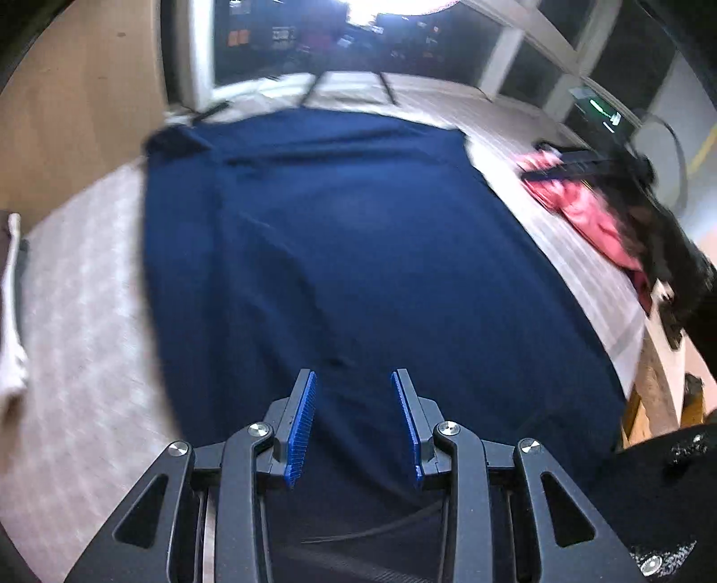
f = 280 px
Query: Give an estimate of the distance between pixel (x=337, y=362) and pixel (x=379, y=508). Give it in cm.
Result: 10.1 cm.
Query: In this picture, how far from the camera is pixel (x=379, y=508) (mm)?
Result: 136 mm.
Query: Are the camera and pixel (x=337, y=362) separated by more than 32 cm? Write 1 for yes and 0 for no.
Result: 0
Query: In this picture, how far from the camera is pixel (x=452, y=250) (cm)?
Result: 23.9 cm.
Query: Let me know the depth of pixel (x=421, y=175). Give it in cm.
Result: 29.6 cm.
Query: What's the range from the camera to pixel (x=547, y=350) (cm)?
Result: 21.4 cm.
